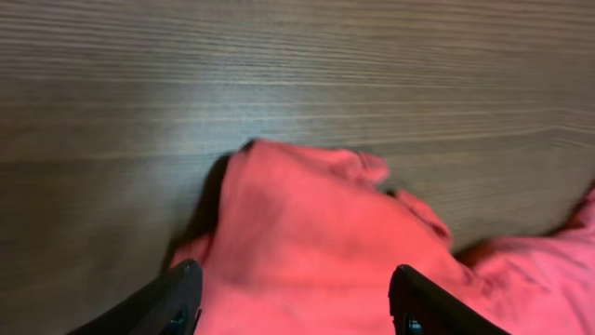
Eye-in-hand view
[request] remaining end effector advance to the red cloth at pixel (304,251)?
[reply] Around 7.6cm
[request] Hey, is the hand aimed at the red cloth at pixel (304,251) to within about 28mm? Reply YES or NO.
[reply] NO
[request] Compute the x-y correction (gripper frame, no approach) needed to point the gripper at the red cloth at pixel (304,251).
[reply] Right 0.4cm, down 5.8cm
